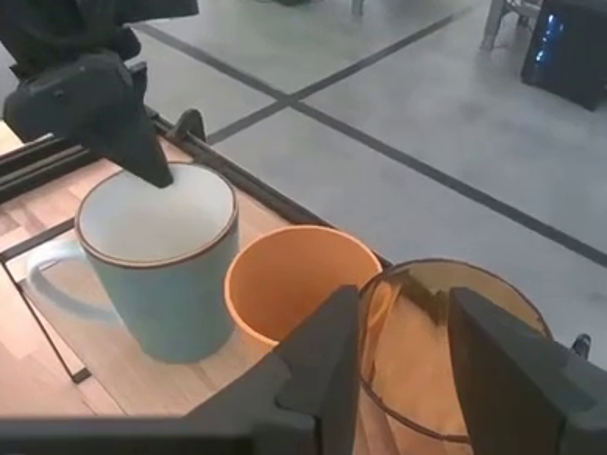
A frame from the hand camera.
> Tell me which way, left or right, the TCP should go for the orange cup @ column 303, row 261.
Hmm, left.
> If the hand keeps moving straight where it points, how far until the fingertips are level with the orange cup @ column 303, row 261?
About 18.1 cm.
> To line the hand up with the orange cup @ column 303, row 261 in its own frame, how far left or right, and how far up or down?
It's 4.9 cm left and 7.4 cm down in the gripper's frame.
